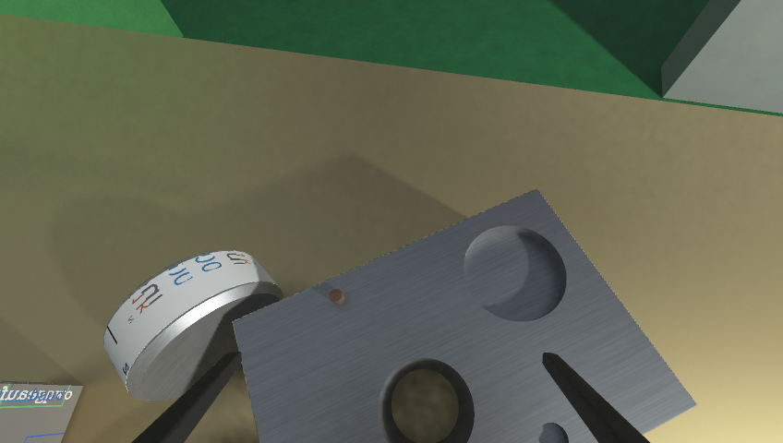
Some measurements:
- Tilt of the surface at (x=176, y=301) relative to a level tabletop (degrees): 11
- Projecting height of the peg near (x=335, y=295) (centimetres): 0.6
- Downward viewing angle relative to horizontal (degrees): 64
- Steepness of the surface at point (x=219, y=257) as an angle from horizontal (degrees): 50
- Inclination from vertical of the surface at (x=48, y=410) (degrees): 0
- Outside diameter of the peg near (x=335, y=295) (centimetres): 0.6
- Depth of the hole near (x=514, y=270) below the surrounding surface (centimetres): 0.8
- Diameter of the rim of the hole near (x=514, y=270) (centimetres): 4.8
